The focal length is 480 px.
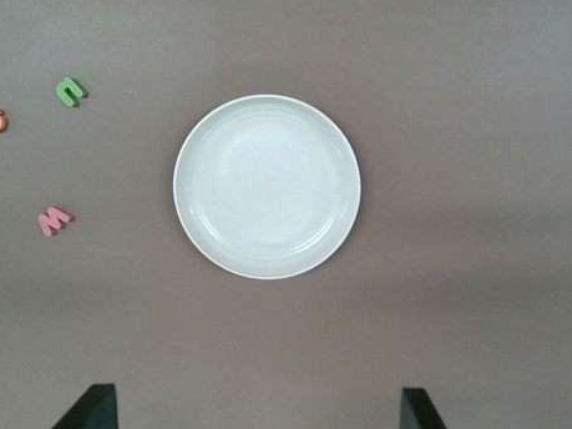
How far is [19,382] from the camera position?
23.46 inches

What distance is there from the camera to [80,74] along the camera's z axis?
0.513 m

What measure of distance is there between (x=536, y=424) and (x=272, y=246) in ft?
1.335

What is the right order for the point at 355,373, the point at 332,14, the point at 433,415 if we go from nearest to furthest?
the point at 433,415, the point at 332,14, the point at 355,373

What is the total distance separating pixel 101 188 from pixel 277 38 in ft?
0.829

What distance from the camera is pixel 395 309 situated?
56.6 cm

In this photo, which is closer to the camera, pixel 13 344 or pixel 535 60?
pixel 535 60

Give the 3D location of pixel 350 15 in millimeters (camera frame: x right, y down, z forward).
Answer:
(67, -204, 496)

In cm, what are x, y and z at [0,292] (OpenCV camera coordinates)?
(-33.7, 9.2, 57.0)

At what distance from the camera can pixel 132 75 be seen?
512 millimetres

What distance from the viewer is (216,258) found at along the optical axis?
0.534 m

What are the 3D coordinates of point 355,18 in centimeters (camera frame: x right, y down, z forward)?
(7.2, -20.2, 49.7)

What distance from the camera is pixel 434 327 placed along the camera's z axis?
56.9 centimetres

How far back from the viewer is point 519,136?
52.0 cm

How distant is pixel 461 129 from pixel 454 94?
0.038 meters

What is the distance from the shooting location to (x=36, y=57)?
20.07 inches

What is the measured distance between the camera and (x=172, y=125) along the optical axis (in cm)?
52.3

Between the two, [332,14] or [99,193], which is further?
[99,193]

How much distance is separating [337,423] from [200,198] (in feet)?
1.081

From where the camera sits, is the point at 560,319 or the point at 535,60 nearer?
the point at 535,60

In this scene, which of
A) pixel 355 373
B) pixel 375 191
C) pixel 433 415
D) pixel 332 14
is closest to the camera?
pixel 433 415

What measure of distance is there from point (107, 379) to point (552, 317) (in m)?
0.545

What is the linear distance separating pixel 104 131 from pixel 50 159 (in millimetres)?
69
